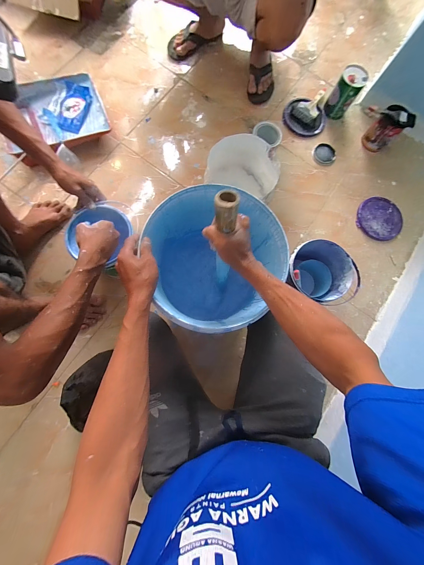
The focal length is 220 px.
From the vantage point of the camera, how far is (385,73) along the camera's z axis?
2.875ft

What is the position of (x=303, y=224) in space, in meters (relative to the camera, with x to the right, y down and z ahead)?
(0.362, -0.229, 0.852)

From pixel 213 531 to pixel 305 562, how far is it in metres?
0.09

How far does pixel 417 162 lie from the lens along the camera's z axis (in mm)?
901

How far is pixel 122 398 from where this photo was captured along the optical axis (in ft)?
0.98

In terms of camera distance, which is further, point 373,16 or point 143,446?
point 373,16

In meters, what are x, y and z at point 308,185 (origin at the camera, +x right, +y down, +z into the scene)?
(0.394, -0.398, 0.883)

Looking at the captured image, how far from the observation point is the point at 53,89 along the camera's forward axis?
0.82m

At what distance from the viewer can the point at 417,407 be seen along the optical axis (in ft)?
0.70

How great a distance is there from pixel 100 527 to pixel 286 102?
131.6 cm

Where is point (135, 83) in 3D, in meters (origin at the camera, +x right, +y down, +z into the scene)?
(-0.319, -0.827, 0.895)

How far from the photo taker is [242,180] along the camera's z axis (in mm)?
854

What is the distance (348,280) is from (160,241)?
555 mm

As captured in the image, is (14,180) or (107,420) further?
(14,180)

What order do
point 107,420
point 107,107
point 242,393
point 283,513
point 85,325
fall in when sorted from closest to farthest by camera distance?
point 283,513 < point 107,420 < point 242,393 < point 85,325 < point 107,107

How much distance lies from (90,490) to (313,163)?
1.13 m

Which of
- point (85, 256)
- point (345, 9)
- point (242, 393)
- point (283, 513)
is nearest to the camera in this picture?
point (283, 513)

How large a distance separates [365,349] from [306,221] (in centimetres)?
66.8

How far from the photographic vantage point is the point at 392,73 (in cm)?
86.4

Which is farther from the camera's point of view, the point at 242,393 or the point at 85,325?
the point at 85,325

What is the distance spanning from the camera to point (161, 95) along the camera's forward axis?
35.43 inches

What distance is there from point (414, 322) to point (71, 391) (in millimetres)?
1049

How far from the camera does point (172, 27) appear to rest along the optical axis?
0.93m
